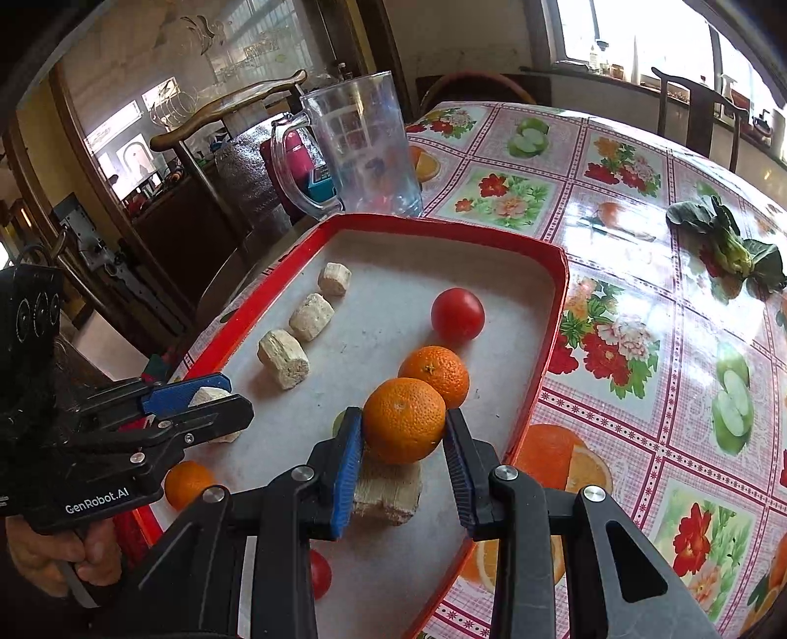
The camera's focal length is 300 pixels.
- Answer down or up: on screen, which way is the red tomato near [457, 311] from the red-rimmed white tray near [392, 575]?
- Up.
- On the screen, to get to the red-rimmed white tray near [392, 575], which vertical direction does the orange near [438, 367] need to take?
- Down.
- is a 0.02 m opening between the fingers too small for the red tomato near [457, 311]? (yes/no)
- Yes.
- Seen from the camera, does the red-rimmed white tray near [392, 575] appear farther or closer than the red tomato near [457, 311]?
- Closer.
